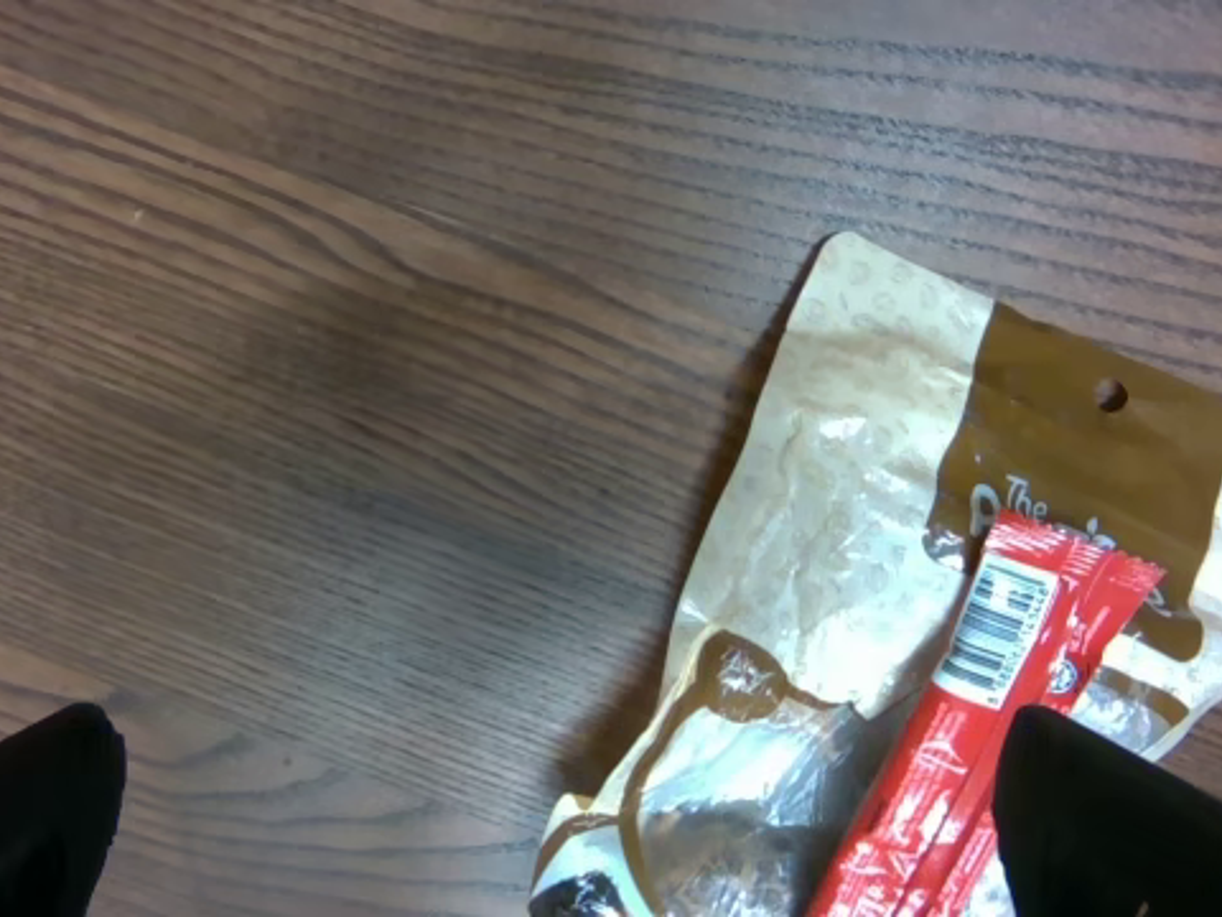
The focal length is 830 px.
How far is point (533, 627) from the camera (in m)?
0.231
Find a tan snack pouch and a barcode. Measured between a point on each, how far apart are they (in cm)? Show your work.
Tan snack pouch: pixel (945, 411), depth ≈ 19.3 cm
Barcode: pixel (1009, 602), depth ≈ 17.7 cm
Gap across the image ≈ 4.3 cm
Depth gap = 19.3 - 17.7 = 1.6 cm
Straight-line distance = √(gap across the image² + depth gap²) = √(4.3² + 1.6²) = 4.6 cm
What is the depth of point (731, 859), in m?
0.217
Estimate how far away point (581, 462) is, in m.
0.216
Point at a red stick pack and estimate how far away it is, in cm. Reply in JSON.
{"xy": [1060, 589], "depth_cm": 17.5}
